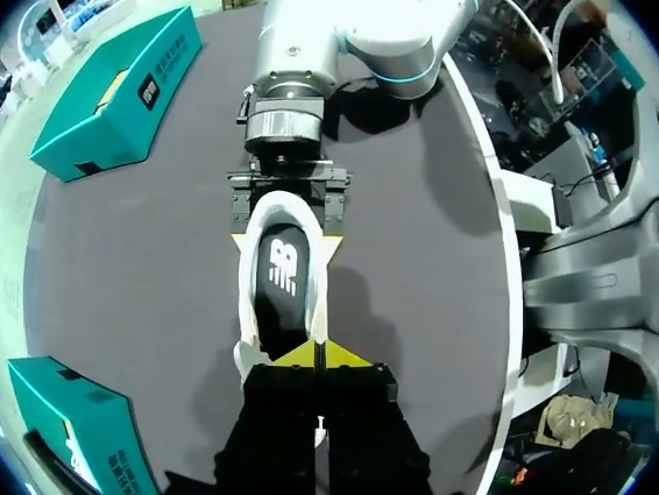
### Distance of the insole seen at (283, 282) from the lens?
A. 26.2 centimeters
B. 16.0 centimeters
A. 26.2 centimeters

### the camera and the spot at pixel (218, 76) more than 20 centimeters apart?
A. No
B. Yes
B. Yes

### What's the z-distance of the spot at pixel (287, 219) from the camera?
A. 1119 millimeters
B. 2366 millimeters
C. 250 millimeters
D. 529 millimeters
C. 250 millimeters

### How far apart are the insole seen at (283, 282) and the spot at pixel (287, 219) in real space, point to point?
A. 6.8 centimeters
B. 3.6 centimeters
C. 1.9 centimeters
A. 6.8 centimeters

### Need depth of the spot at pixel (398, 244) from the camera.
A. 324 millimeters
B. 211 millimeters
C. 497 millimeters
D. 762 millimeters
A. 324 millimeters

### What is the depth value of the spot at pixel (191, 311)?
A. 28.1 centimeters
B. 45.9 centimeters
A. 28.1 centimeters

